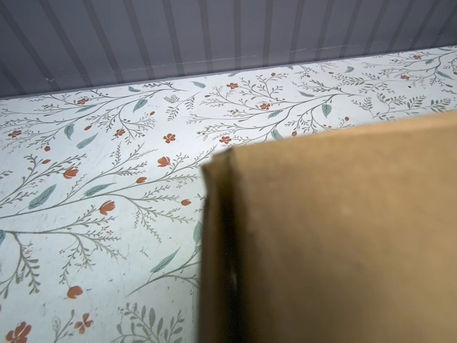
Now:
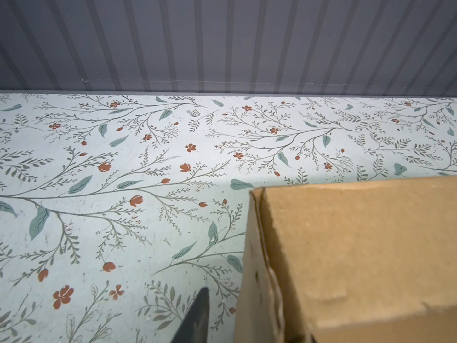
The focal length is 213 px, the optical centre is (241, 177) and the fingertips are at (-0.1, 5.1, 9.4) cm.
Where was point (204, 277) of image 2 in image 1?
[191, 291]
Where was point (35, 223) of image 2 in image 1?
out of view
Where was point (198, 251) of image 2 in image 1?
[182, 260]
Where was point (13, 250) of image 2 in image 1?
out of view
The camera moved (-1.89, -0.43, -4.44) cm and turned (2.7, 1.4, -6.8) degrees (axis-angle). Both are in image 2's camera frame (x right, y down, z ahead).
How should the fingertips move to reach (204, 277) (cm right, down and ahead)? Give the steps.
Match in image 1: (191, 291)
Lens distortion: small
Corrected for the turn = (191, 291) rotated by (-2.7, -1.4, 6.8) degrees = (170, 298)
Disparity in x = 170 - 204 = -34 px
Pixels from centre = 170 - 241 = -71 px
Depth = (focal length * move right - pixels from centre * move ahead) / disparity = (213 * (-1.89) - (-71) * (-4.44)) / (-34) = (-402.57 - 315.24) / (-34) = -717.81 / (-34) = 21.1 cm
Right of the camera: about -3.6 cm
Down from the camera: about 9.3 cm
Offset = (right, down, depth) - fingertips = (-3.6, 9.3, 21.1) - (-0.1, 5.1, 9.4) = (-3.5, 4.2, 11.7) cm
Is that point where the fingertips would close? no
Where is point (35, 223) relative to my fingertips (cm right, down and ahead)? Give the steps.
Match in image 1: out of view, so can't triangulate
Depth by eye: about 22.9 cm
Right of the camera: about -22.3 cm
Down from the camera: about 4.7 cm
Offset = (right, down, depth) - fingertips = (-22.3, 4.7, 22.9) - (-0.1, 5.1, 9.4) = (-22.2, -0.4, 13.5) cm
Is that point where the fingertips would close? no
